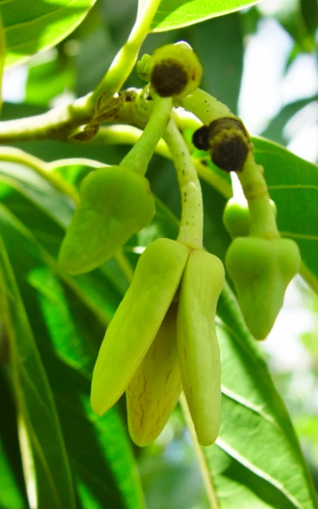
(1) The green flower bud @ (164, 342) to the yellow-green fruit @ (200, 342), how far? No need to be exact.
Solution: 1 cm
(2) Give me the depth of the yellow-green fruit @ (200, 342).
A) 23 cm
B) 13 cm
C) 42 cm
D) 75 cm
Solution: B) 13 cm
